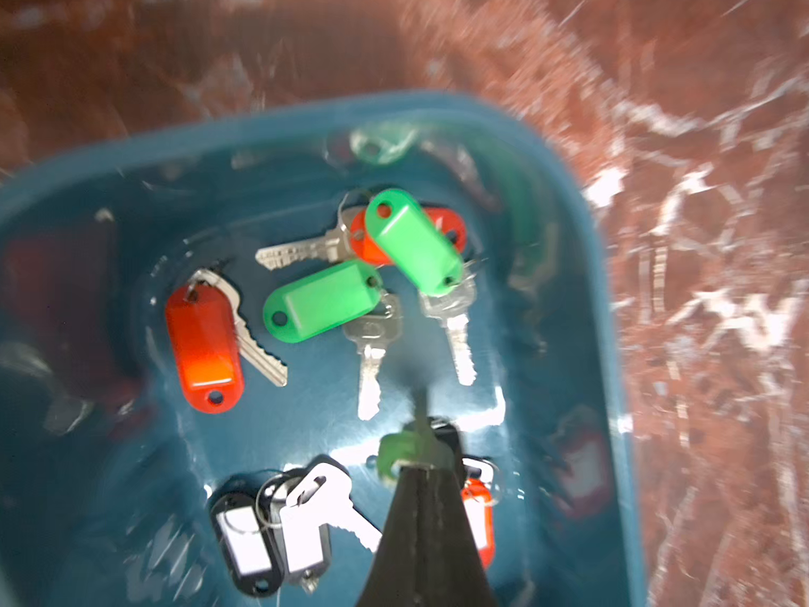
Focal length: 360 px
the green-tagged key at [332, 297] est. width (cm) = 2.2
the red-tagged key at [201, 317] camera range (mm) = 135
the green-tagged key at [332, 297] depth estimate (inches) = 5.7
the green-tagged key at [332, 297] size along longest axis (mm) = 49
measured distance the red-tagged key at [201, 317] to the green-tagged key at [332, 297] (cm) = 4.8
